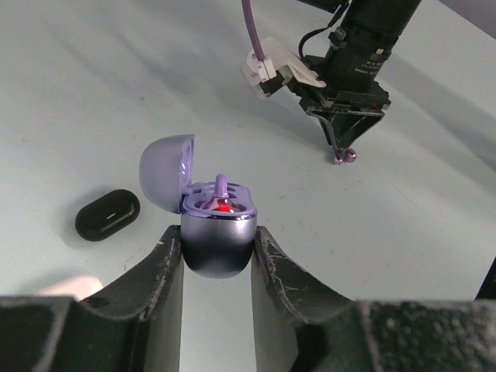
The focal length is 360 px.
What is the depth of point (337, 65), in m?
0.36
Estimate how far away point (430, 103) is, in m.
0.55
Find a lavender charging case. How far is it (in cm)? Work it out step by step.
Pixel: (217, 232)
Endpoints: (164, 138), (243, 269)
Apparent size = sqrt((243 - 164)**2 + (269 - 138)**2) = 153 px
Real size ~ 5.4 cm
Distance from the camera = focal length * real size / apparent size = 360 * 5.4 / 153 = 12.7 cm
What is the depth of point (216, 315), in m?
0.36
